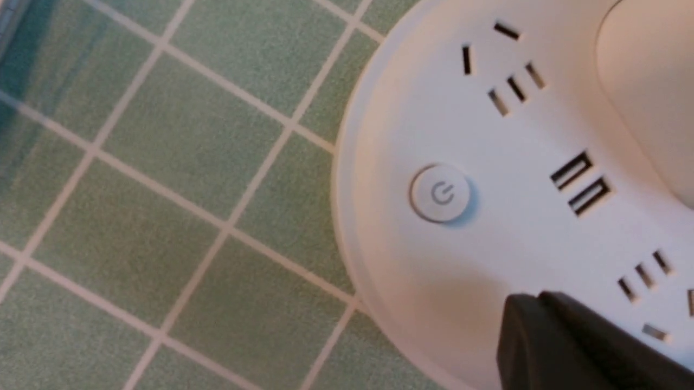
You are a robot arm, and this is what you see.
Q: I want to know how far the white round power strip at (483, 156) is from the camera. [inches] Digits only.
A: 5.2
